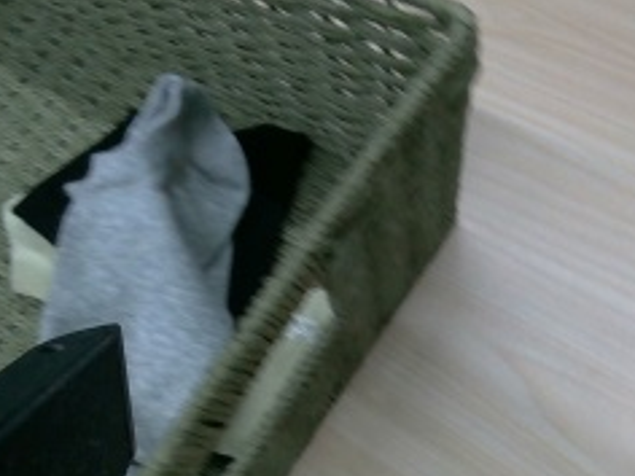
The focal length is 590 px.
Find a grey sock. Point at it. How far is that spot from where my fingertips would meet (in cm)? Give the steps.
Where the fingertips would meet: pixel (408, 343), depth ~ 11.2 cm
Grey sock: pixel (143, 256), depth ~ 22.9 cm
Forward = object depth - fingertip depth = 22.9 - 11.2 = 11.7 cm
Right of the fingertips ~ -9.4 cm
Down from the fingertips ~ -2.7 cm
Total distance = sqrt(forward**2 + right**2 + down**2) = sqrt(11.7**2 + (-9.4)**2 + (-2.7)**2) = 15.2 cm
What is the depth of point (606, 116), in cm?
29.3
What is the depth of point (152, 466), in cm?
14.2
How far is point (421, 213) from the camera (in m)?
0.224
